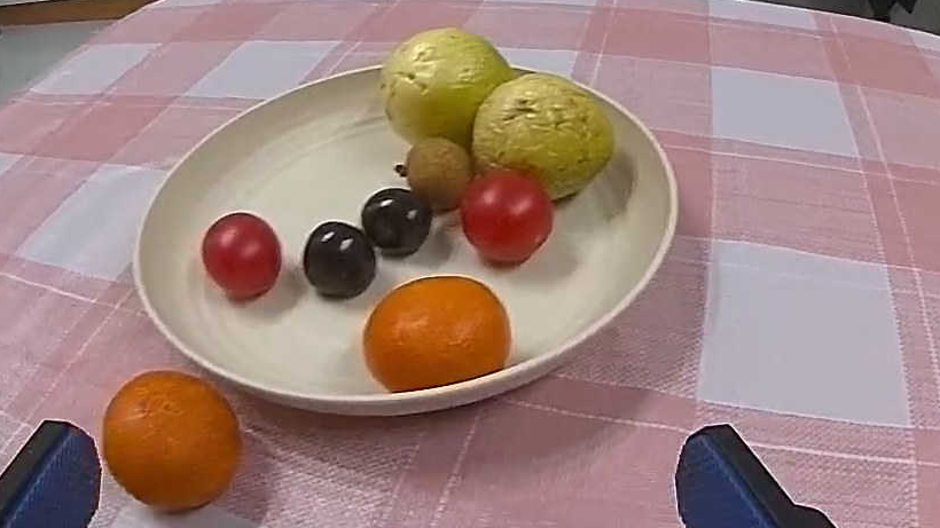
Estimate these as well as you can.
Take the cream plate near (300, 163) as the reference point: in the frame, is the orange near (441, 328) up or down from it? Down.
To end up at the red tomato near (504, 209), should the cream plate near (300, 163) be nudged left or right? Right.
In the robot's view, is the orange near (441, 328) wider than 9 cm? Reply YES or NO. NO.
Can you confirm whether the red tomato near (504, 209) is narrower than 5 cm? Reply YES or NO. YES.
